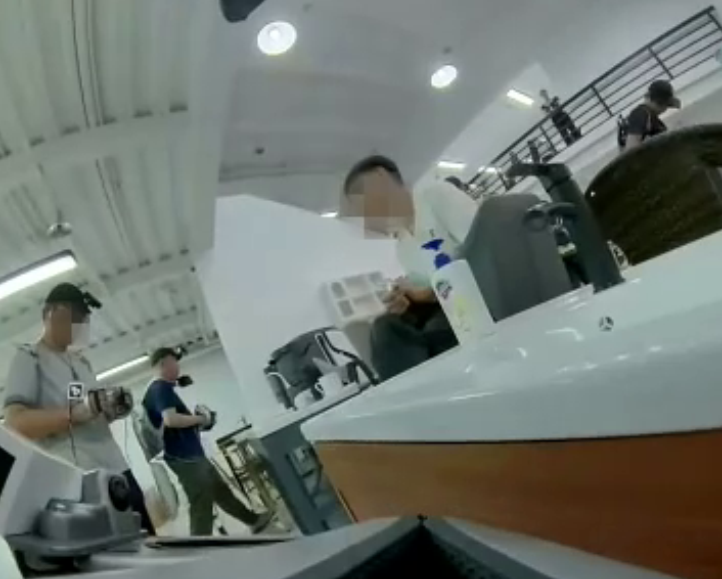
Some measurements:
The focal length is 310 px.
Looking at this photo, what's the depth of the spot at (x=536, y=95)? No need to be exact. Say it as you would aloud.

four hundred seventy-nine centimetres

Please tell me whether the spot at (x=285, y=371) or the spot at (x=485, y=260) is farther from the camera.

the spot at (x=285, y=371)

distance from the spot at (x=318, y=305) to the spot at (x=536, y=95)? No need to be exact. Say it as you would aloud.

five hundred twenty-three centimetres

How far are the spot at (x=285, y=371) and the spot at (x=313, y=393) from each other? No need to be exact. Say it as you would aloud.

one hundred twenty-seven centimetres

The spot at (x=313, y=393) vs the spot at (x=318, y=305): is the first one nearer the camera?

yep

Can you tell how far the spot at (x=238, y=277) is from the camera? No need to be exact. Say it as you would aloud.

three hundred fifty-four centimetres

